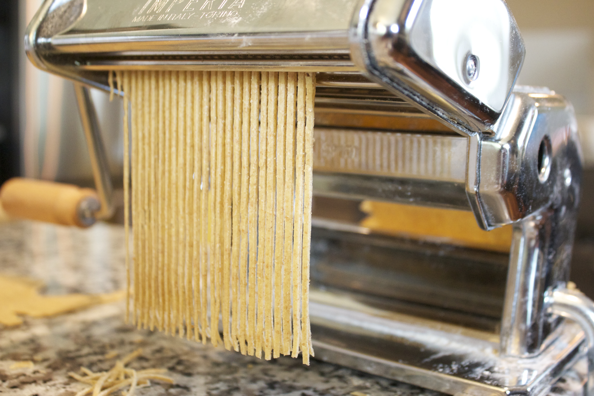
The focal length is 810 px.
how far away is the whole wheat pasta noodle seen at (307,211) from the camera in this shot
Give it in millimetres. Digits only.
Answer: 364
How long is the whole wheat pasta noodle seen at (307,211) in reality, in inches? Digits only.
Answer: 5.1
